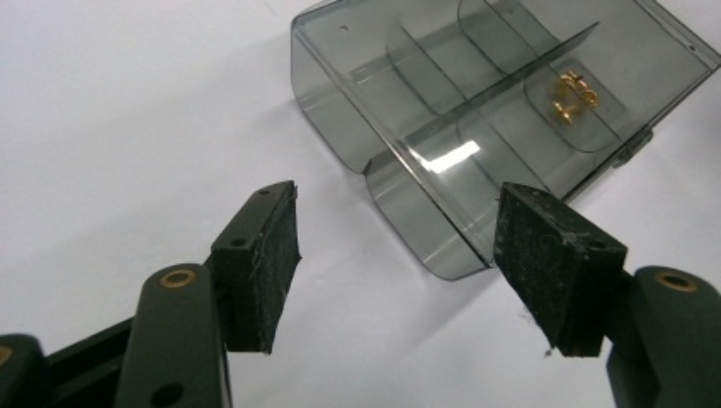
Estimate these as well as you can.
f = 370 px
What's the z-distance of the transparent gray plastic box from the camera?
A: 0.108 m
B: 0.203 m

B

